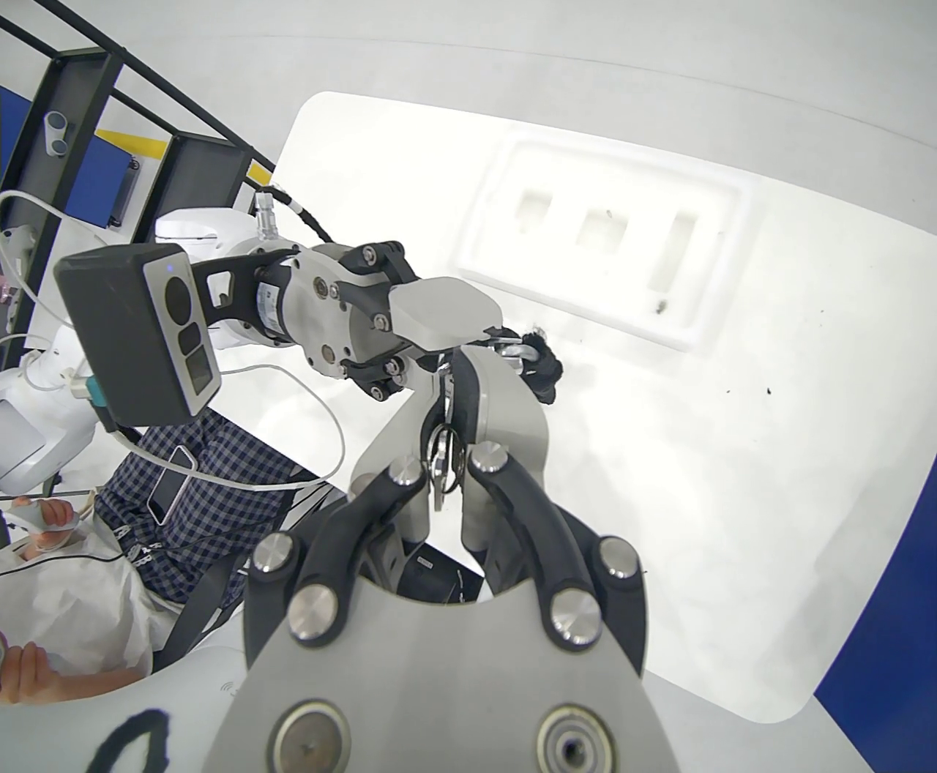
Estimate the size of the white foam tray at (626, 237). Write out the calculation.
Real size ≈ 32.5 cm
Edge pixels: (482, 183), (729, 267)
Size in pixels = √((729 - 482)² + (267 - 183)²) = 261 px
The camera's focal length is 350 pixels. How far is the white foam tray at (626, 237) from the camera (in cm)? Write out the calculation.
Depth = focal length · real size / size in pixels = 350 · 32.5 / 261 = 43.6 cm
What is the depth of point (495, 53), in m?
1.160
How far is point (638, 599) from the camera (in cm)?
6.3
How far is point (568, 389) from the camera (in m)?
0.448
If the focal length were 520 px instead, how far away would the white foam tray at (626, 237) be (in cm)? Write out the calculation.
Depth = focal length · real size / size in pixels = 520 · 32.5 / 261 = 64.8 cm
